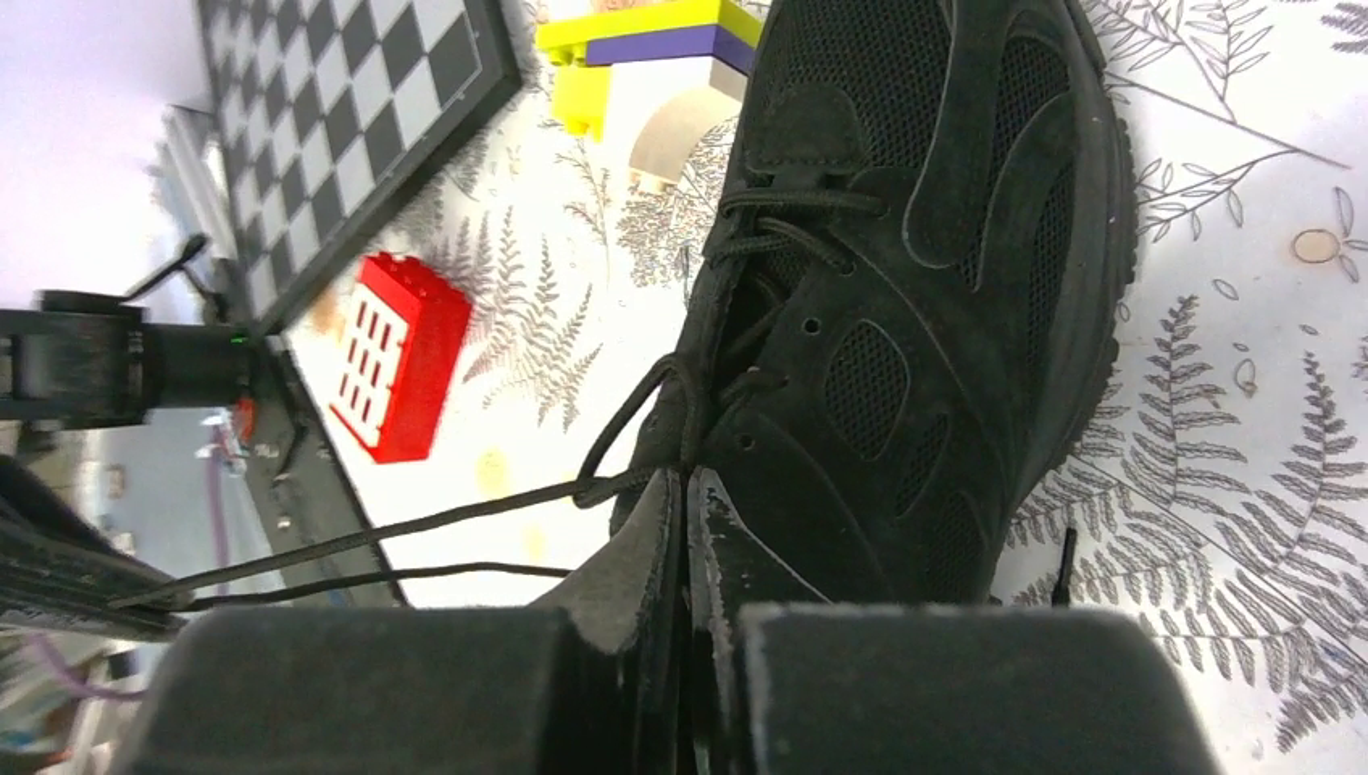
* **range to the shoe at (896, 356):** 15.4 cm
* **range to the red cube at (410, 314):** 35.0 cm
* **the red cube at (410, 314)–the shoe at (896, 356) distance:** 27.3 cm
